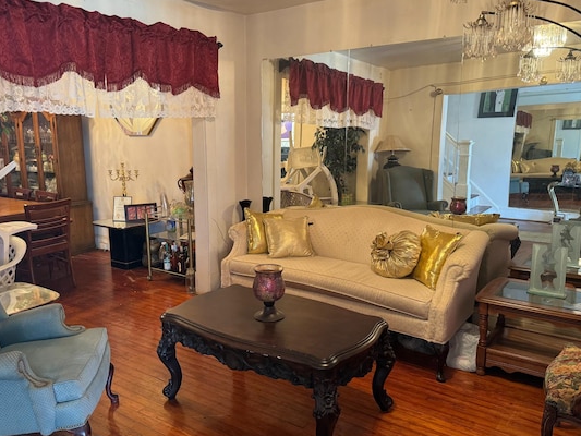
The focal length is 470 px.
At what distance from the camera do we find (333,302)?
3.35 m

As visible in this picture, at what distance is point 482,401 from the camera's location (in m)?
2.73

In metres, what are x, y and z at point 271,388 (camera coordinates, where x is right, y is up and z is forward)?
(-0.11, -1.03, 2.82)

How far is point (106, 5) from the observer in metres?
3.41

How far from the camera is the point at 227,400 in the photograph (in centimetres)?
269

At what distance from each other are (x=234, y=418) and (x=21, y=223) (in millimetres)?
2967

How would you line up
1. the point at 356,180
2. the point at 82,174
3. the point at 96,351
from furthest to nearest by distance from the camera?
the point at 82,174 > the point at 356,180 > the point at 96,351

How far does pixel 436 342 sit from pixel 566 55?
6.76 ft

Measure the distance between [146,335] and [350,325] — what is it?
1821 mm

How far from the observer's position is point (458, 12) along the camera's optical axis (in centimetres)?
338

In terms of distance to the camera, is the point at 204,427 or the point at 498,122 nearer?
the point at 204,427

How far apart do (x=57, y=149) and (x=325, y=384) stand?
16.3 ft

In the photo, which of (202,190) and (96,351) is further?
(202,190)

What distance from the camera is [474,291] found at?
131 inches

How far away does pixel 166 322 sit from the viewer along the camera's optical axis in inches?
102

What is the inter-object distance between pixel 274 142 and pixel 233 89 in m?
0.63

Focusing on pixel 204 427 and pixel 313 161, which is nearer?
pixel 204 427

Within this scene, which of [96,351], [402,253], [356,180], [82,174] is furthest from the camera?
[82,174]

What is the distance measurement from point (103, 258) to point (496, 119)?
15.3 ft

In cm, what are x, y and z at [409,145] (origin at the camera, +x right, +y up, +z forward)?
(96, 59, 381)

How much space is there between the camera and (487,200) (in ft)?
11.6

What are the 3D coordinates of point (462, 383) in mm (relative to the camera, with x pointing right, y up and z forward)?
(1071, -1029, 2939)

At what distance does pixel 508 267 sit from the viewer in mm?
3558
